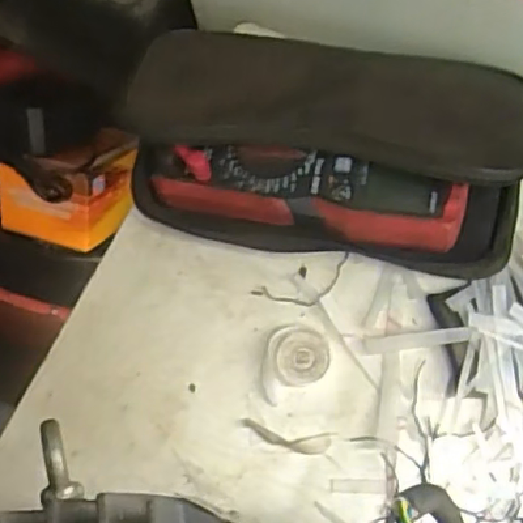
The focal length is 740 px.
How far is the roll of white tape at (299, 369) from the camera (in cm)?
43.4
